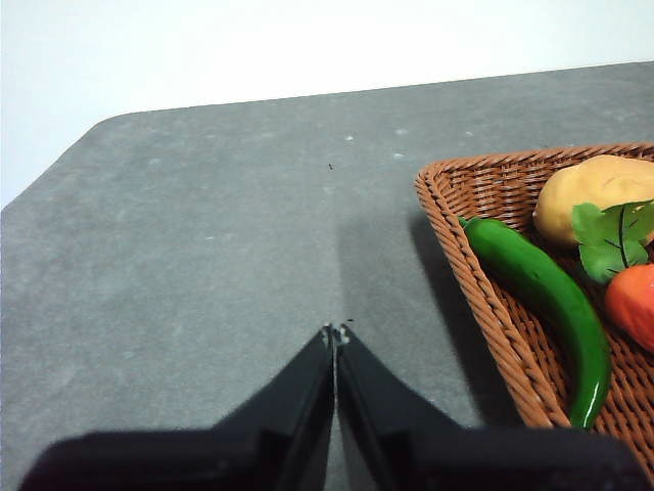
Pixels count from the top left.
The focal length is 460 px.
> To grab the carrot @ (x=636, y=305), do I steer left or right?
Right.
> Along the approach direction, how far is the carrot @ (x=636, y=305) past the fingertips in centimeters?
About 9.9 cm.
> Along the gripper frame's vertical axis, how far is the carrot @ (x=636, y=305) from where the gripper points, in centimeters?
Down: 4.1 cm.
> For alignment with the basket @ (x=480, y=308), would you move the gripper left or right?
Right.
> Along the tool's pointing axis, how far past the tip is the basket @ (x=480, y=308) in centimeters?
About 8.4 cm.
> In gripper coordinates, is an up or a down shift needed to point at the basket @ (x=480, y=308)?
Down.
